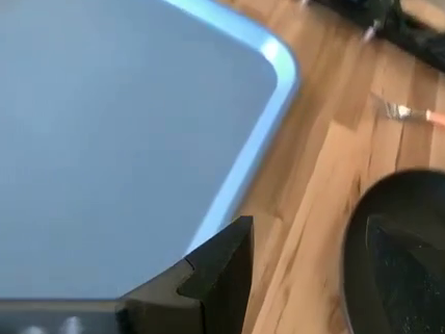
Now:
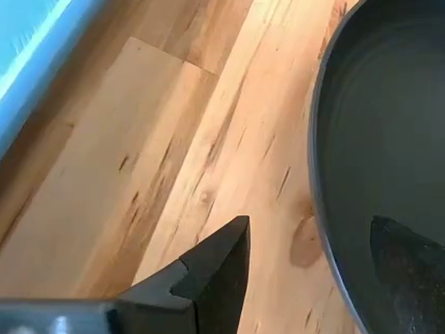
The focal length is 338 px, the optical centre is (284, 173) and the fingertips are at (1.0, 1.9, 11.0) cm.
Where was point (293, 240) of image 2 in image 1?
[329, 319]
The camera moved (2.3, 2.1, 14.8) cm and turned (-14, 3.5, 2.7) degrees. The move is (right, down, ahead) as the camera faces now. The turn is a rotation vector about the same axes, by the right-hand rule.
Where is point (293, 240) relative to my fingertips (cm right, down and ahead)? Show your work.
Same point in image 1: (329, 319)
Lens distortion: small, but there's too little parallax to triangulate reliably
Estimated depth ~ 15.6 cm
Right of the camera = (x - centre x) * depth / focal length = (293 - 284) * 15.6 / 338 = 0.4 cm
Down from the camera = (y - centre y) * depth / focal length = (240 - 173) * 15.6 / 338 = 3.1 cm
From the fingertips = (right, down, depth) - fingertips = (0.4, 3.1, 15.6) - (1.0, 1.9, 11.0) = (-0.6, 1.2, 4.6) cm
Would closing now pinch that exact spot? no
